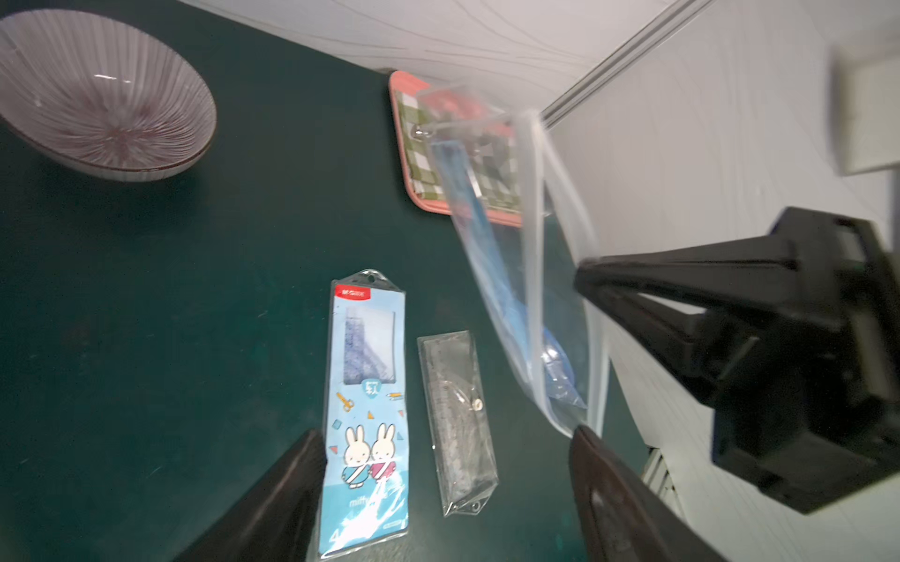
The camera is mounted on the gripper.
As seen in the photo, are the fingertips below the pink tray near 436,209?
Yes.
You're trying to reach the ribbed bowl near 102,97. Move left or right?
Left.
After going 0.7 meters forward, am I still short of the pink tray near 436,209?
No.
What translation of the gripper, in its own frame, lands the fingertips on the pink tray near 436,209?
0.01 meters left, 0.04 meters down, 0.37 meters forward.
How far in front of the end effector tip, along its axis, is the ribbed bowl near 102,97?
Around 0.20 meters.
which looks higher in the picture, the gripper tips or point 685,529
The gripper tips.
